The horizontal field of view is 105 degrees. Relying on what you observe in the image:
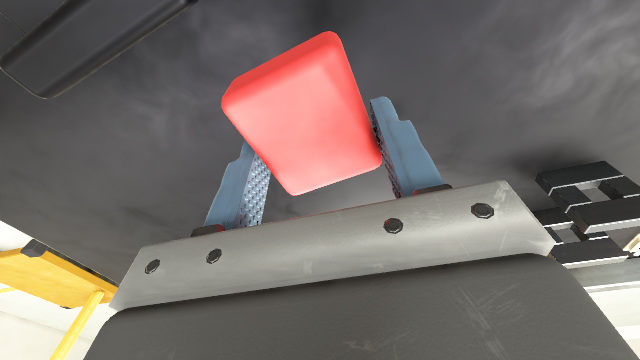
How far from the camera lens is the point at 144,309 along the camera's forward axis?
0.213 ft

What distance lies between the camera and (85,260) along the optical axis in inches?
18.90

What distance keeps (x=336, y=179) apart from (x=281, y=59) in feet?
0.218

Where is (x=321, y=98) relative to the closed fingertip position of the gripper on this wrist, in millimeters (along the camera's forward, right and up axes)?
(-44, 2, 4)

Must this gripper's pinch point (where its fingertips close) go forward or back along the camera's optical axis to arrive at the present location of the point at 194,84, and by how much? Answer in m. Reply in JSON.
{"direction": "forward", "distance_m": 0.101}

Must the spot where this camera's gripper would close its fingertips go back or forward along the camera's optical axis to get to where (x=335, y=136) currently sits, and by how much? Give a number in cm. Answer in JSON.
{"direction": "back", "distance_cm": 3.0}

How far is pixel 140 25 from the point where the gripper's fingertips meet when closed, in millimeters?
157

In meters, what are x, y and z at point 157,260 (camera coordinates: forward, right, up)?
(0.076, -0.049, -0.024)

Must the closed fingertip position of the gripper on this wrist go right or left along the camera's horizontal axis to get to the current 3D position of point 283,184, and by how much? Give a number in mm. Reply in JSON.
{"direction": "left", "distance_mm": 20}

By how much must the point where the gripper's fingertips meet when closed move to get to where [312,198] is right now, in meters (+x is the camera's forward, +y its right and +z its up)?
(0.219, -0.010, -0.059)

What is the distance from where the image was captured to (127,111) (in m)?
0.271

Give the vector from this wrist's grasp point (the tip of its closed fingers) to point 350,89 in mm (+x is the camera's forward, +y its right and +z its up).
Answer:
(-45, 14, 7)

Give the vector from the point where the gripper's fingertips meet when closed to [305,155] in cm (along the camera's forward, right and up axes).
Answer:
(-2.3, -0.7, -1.9)

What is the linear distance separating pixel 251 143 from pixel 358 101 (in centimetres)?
5.5

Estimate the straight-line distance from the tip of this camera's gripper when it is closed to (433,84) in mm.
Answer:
170

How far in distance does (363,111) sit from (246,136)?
57 mm

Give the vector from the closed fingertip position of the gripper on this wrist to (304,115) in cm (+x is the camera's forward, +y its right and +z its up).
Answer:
(-3.8, -0.6, -0.2)

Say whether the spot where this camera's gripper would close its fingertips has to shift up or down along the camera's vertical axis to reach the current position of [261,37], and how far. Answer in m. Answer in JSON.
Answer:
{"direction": "up", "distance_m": 0.097}

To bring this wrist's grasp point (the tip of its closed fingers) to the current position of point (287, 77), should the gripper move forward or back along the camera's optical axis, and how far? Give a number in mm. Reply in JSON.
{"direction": "back", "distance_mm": 49}

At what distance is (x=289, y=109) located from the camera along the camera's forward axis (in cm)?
11.1
